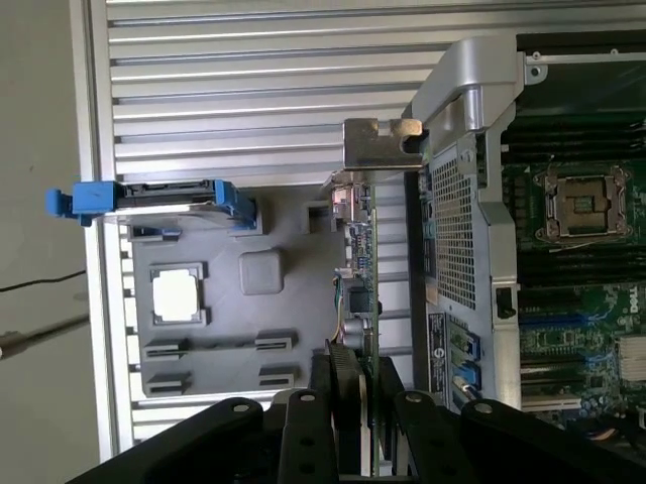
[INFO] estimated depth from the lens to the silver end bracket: 14 cm.
